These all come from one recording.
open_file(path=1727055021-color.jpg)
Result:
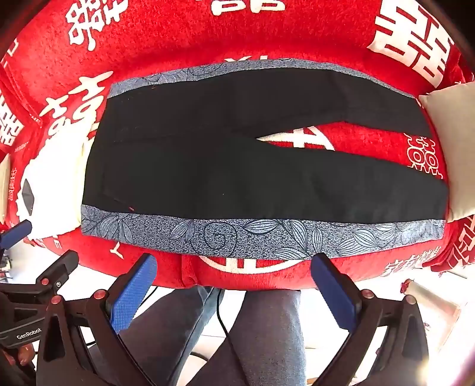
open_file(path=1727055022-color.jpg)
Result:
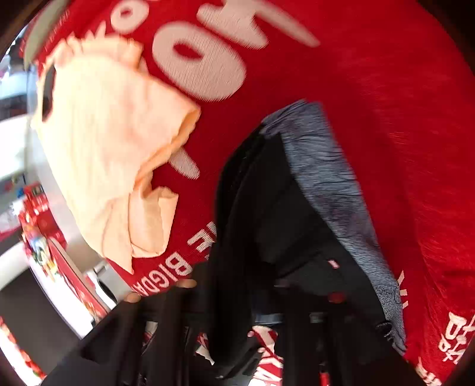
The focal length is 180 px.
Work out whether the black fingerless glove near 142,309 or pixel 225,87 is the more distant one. pixel 225,87
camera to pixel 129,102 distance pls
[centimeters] 17.3
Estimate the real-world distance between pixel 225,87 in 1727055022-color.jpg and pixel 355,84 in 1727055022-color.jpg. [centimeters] 12.6
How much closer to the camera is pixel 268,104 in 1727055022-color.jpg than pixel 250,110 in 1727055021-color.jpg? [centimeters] 11.1
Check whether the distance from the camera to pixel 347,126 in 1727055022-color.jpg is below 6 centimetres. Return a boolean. false
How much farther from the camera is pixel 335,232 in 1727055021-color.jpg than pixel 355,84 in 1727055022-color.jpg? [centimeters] 13.6
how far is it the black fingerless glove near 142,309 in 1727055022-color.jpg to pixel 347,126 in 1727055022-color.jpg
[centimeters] 20.2
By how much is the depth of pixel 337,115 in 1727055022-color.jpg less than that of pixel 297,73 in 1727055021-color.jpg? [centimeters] 13.4
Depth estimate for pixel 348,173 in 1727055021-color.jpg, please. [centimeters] 24.5
